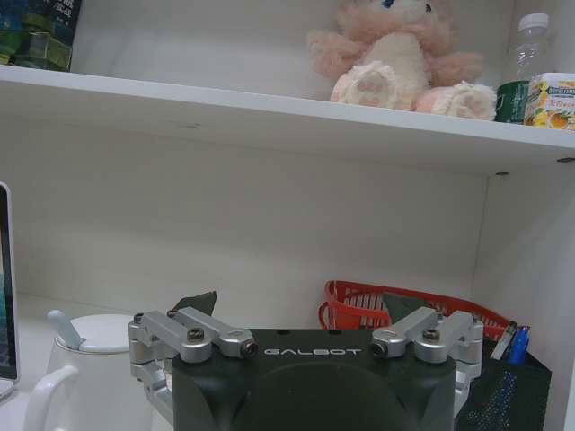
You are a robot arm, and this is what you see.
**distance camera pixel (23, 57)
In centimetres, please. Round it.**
52

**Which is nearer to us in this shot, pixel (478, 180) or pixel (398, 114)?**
pixel (398, 114)

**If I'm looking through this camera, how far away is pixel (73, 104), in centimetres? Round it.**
48

